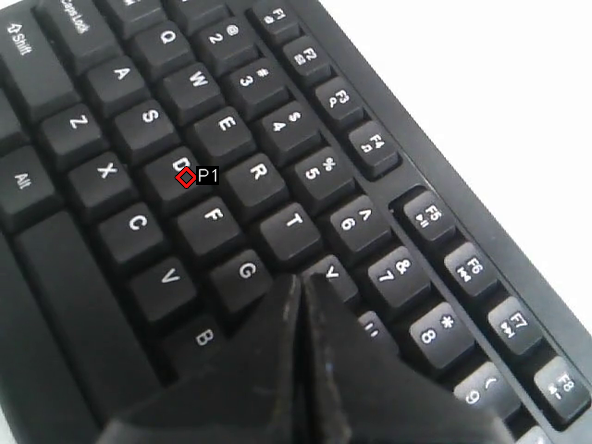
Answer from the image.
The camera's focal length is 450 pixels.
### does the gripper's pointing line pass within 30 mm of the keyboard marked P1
No

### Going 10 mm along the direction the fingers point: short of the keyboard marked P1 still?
Yes

